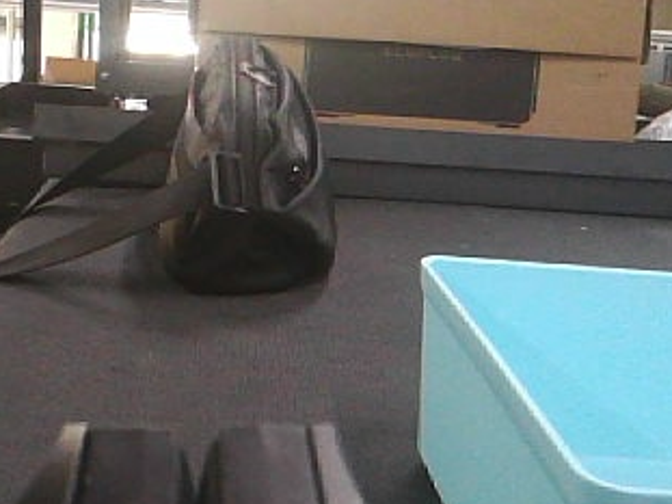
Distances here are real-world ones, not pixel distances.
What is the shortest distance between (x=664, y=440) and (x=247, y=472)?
0.49m

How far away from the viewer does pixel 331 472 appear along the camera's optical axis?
101 millimetres

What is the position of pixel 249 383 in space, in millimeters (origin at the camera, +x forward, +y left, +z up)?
(605, 48, -74)

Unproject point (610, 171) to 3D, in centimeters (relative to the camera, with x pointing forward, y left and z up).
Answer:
(113.6, -27.5, 8.3)

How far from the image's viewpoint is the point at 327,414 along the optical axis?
1.871 feet

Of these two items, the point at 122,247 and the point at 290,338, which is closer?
the point at 290,338

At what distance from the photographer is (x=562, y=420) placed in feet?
1.78

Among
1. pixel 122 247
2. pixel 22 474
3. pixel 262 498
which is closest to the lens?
pixel 262 498

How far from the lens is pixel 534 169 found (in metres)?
1.12

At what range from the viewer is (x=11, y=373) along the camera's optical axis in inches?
23.16

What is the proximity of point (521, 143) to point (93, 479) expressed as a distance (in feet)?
3.43

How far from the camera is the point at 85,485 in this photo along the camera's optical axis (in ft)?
0.31

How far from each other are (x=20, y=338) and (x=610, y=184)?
69.7 cm

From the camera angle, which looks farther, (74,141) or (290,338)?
(74,141)

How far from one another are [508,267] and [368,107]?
2.038 ft

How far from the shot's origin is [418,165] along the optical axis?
110.6 cm

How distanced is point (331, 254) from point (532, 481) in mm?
451

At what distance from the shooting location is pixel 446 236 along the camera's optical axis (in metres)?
0.99

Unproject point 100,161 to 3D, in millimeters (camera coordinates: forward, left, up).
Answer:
(1022, 229, 88)

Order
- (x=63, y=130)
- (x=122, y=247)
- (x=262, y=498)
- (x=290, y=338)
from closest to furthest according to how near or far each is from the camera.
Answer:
1. (x=262, y=498)
2. (x=290, y=338)
3. (x=122, y=247)
4. (x=63, y=130)

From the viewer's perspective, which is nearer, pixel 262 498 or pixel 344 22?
pixel 262 498

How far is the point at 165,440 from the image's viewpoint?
103 millimetres

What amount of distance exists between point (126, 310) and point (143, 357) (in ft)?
0.30
